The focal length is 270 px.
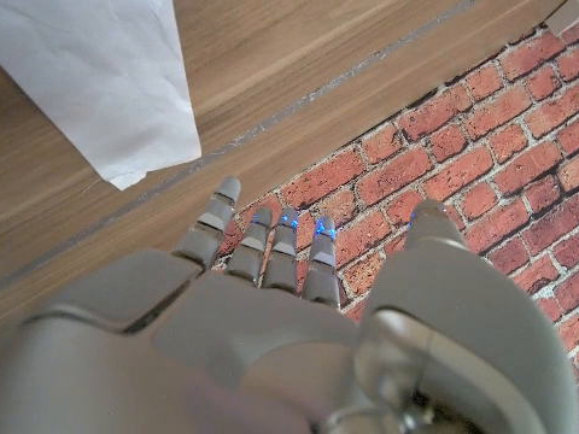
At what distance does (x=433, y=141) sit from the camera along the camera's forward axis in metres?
0.586

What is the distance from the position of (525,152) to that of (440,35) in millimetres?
410

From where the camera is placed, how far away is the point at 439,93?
60.0 cm

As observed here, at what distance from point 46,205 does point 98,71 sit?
13.7cm

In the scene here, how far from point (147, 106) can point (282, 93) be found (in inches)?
5.28

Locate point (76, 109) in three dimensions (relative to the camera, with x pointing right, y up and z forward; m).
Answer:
(-0.124, 0.058, 0.167)

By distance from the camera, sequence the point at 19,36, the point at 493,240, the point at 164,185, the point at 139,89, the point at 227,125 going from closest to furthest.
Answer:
the point at 19,36 → the point at 139,89 → the point at 227,125 → the point at 164,185 → the point at 493,240

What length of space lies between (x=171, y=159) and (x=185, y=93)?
66 millimetres

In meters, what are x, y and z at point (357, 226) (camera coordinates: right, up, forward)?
(0.145, -0.018, 0.558)

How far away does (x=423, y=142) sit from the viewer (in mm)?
585

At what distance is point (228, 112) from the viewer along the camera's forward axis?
0.255m

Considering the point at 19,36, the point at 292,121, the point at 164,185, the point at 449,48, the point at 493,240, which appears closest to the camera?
the point at 19,36

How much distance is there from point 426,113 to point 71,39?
631 mm

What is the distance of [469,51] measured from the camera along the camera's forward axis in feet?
1.634

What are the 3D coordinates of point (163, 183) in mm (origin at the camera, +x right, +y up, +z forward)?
(-136, 33, 303)

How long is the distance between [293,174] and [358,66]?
0.263m

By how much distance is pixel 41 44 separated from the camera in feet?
0.431

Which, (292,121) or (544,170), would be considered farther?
(544,170)

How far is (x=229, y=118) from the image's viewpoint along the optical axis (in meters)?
0.265

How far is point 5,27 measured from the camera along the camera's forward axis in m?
0.120

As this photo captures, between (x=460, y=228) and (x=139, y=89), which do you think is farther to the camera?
(x=460, y=228)

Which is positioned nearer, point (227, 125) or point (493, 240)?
point (227, 125)

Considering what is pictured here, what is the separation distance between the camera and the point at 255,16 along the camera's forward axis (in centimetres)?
18.1
